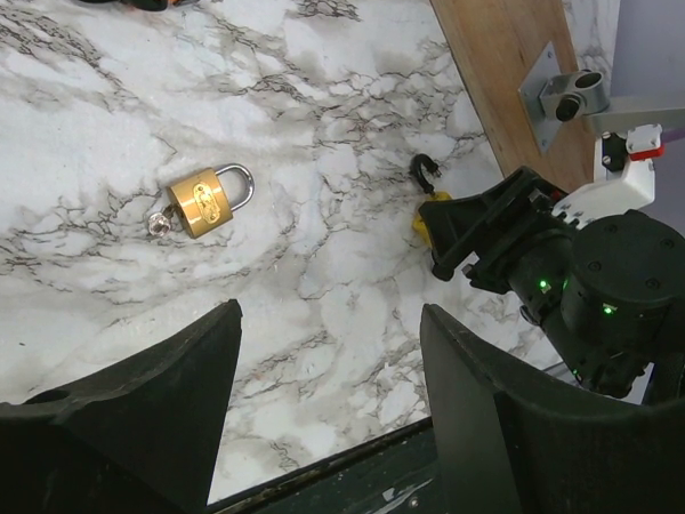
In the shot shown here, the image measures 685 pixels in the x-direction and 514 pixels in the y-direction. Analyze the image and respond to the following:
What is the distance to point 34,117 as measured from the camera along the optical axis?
0.232 metres

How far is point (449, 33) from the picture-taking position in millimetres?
429

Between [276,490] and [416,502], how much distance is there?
0.199 meters

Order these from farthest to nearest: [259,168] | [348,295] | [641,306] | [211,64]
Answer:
[348,295]
[259,168]
[211,64]
[641,306]

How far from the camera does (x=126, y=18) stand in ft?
0.833

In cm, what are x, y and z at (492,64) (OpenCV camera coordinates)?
(16.0, -20.5, 47.2)

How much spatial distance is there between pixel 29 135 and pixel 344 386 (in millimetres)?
297

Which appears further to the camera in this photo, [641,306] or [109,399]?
[641,306]

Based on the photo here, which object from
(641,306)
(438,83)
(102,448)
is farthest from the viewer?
(438,83)

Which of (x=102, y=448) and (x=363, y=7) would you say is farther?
(x=363, y=7)

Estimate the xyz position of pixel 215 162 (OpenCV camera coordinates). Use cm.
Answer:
(-8.5, -6.3, 29.9)

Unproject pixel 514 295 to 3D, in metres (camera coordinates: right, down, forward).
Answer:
(0.228, 0.051, 0.588)

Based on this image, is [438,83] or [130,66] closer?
[130,66]

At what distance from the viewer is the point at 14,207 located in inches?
9.09

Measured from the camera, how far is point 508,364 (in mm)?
93

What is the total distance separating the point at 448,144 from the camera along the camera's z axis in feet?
1.501

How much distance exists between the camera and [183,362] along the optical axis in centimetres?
9.5

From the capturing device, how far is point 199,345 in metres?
0.105

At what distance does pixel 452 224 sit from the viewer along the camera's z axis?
389 millimetres

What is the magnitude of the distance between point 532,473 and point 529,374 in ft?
0.100

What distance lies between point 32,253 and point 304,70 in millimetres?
217

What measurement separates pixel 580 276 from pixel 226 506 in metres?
0.297

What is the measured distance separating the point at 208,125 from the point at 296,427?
246 mm
